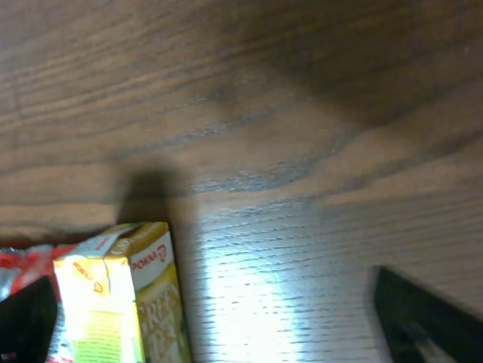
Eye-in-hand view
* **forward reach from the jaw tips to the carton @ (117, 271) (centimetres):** 4.1
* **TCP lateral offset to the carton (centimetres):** left 3.9
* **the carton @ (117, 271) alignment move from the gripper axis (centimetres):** left 3.9, then down 2.4
